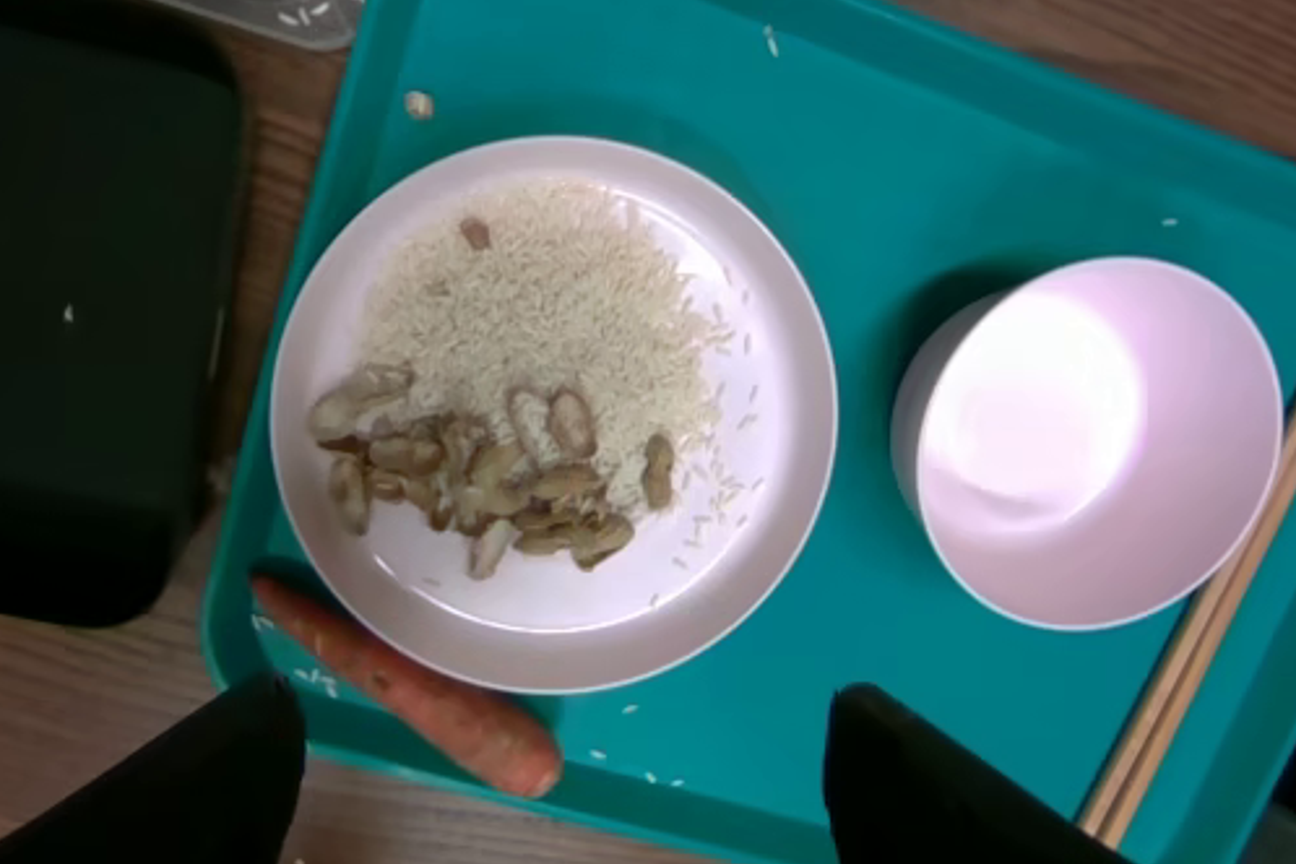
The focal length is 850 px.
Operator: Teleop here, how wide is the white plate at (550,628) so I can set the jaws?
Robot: around 186 mm
